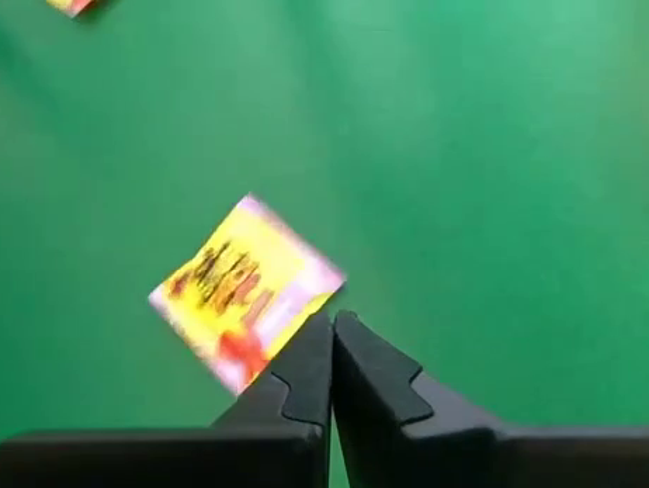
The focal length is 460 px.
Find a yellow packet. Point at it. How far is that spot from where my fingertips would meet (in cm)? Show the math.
Where the fingertips would meet: pixel (334, 332), depth ≈ 10.9 cm
Yellow packet: pixel (236, 300), depth ≈ 25.1 cm
Ahead = object depth - fingertip depth = 25.1 - 10.9 = 14.2 cm
Right of the fingertips ≈ -4.0 cm
Down from the fingertips ≈ 0.7 cm
Total distance = sqrt(ahead^2 + right^2 + down^2) = sqrt(14.2^2 + (-4.0)^2 + 0.7^2) = 14.8 cm
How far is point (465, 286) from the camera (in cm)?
23.1
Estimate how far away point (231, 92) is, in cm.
31.4
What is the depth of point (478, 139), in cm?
25.8
